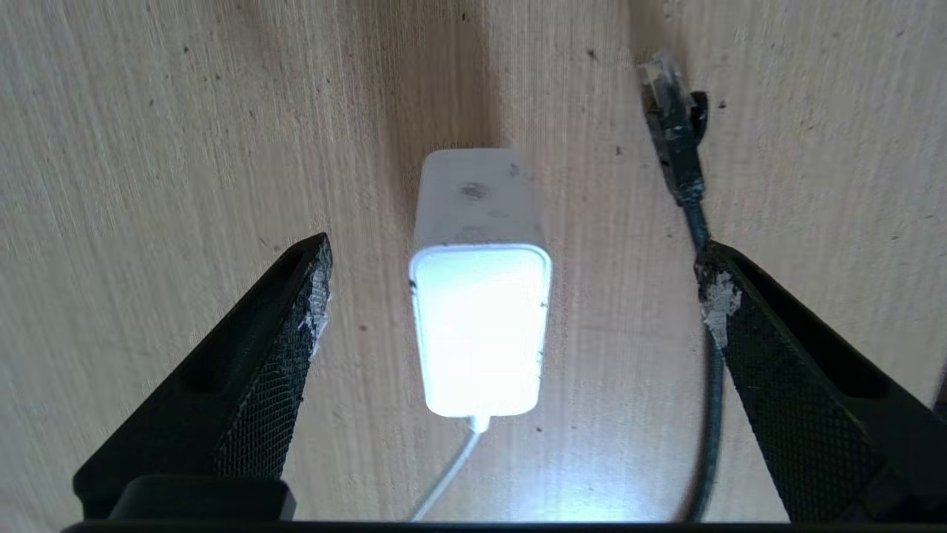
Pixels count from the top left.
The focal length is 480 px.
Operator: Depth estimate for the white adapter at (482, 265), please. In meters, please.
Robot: 0.095m
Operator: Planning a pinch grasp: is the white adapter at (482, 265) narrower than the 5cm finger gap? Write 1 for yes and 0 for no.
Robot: 1
